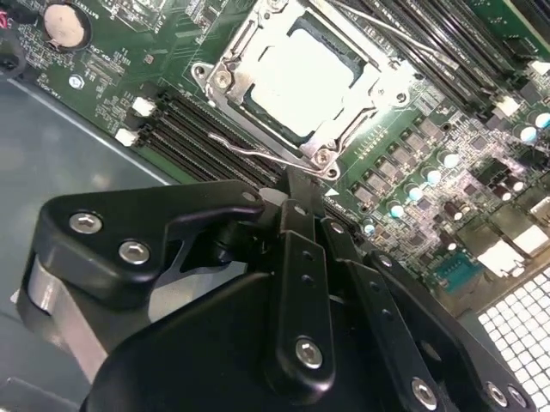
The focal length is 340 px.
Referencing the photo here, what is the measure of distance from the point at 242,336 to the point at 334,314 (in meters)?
0.03

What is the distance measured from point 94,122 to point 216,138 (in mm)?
74

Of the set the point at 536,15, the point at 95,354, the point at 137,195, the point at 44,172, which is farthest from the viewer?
the point at 44,172

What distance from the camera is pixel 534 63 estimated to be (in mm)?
161

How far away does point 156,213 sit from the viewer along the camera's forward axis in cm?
8.4

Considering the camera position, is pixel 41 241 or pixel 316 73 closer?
pixel 41 241

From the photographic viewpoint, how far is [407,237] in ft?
0.75

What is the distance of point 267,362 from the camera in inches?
2.45

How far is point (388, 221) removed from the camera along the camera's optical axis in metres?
0.22

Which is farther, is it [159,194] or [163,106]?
[163,106]

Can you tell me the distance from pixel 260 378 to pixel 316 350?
12 millimetres

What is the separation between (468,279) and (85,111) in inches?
10.38

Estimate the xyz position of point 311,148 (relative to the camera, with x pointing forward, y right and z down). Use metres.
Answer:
(0.195, 0.022, -0.032)

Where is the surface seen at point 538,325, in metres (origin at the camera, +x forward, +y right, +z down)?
(0.175, 0.138, 0.064)

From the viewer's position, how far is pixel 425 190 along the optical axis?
0.694 feet

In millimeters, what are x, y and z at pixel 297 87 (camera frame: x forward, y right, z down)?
(180, 13, -62)

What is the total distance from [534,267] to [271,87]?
18.1 centimetres

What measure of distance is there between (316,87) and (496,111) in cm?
9.2

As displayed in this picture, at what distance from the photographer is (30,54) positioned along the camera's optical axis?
18.6 centimetres

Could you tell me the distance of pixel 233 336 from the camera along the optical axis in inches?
2.64

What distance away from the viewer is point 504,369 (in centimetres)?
8.7

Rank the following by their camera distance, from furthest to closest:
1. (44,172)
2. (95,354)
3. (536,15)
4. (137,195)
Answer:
1. (44,172)
2. (536,15)
3. (137,195)
4. (95,354)

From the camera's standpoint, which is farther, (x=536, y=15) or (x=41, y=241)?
(x=536, y=15)
